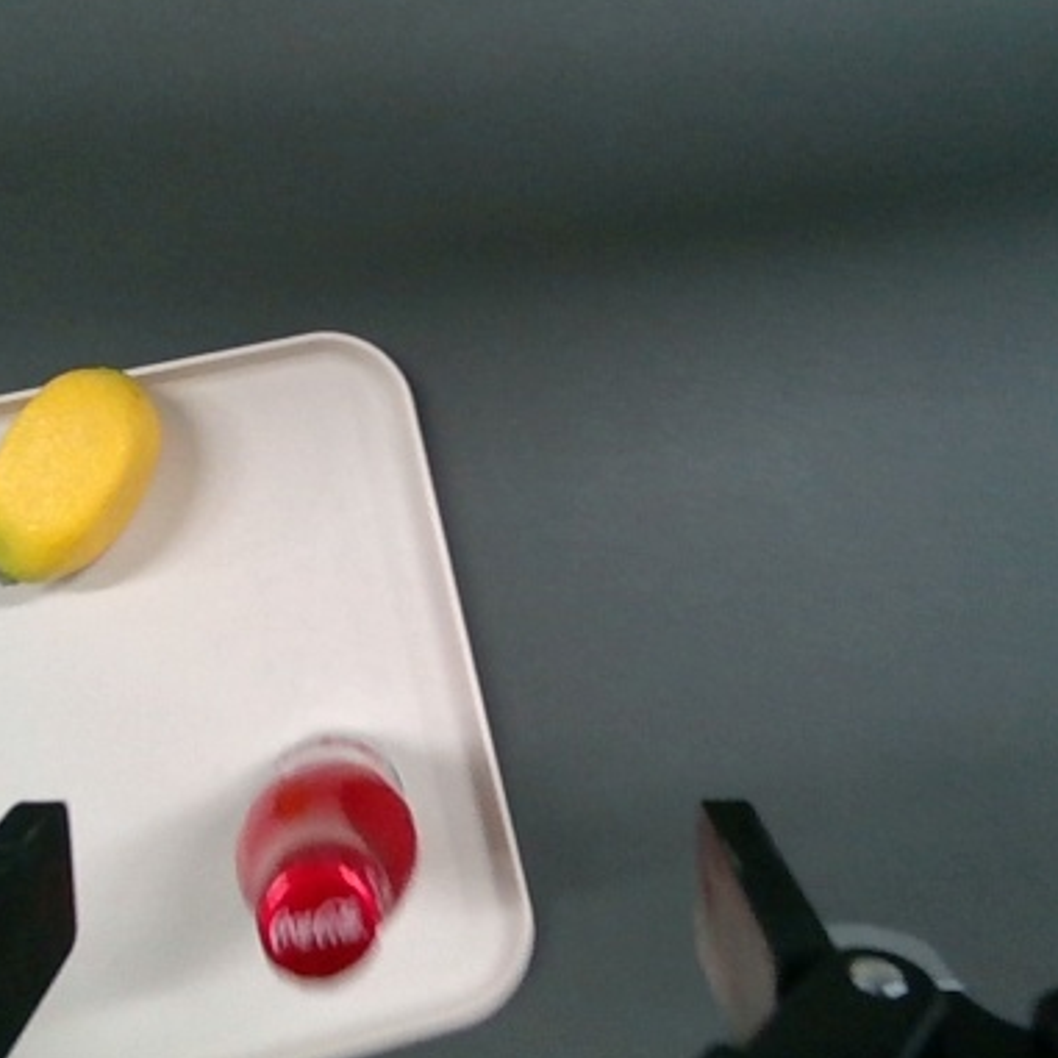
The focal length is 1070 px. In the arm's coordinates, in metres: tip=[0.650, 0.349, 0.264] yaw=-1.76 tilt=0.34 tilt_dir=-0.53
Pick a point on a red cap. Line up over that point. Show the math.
Red cap: at (320, 912)
Going straight down, the gripper lands at: (342, 720)
Gap right in the picture ≈ -0.008 m
Gap up in the picture ≈ -0.049 m
Picture right, in the arm's axes = (cos(yaw), sin(yaw)) = (cos(-1.76), sin(-1.76)) = (-0.188, -0.982)
Picture up, in the arm's axes = (-sin(yaw), cos(yaw)) = (0.982, -0.188)
Move = gap right * picture right + gap up * picture up = -0.008 * (-0.188, -0.982) + (-0.049) * (0.982, -0.188) = (-0.047, 0.017) m
Goal = tip + move = (0.650, 0.349) + (-0.047, 0.017) = (0.603, 0.366) m
Distance to move = sqrt((-0.047)^2 + 0.017^2) = 0.050 m
Lined up before moving (within 0.02 m)? 0.050 >= 0.02, so no
